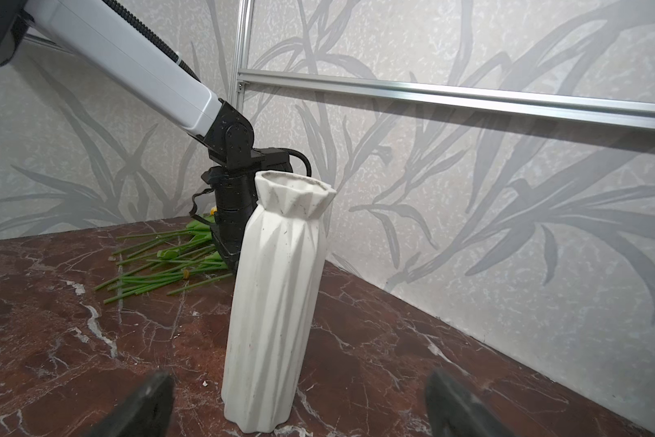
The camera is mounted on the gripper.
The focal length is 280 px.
How far into the scene is the white vase seen at (285, 246), counting from the camera? Tell me briefly.
Close to 22.2 cm.
How big is the sideways gap from the hand to the white vase seen at (285, 246), and which way? Tell me briefly.
Around 0.6 cm left.
